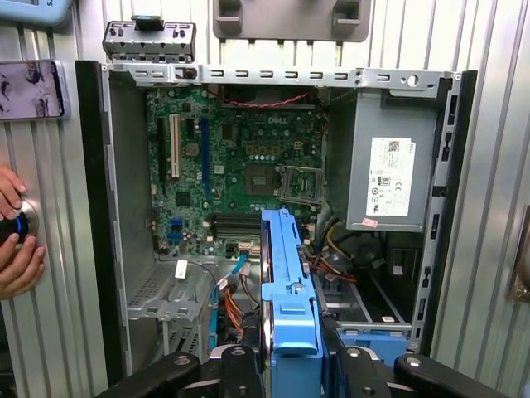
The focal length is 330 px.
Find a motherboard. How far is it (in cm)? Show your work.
Position in the image: (227, 162)
Endpoints: (149, 173), (321, 169)
Span in pixels = √((321 − 149)² + (173 − 169)²) = 172 px
Real span ≈ 24.3 cm
Distance = focal length × real span ÷ span in pixels = 330 × 24.3 ÷ 172 = 46.6 cm
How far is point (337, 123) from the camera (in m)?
0.40
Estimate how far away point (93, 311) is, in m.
0.55
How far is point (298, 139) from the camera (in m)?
0.46
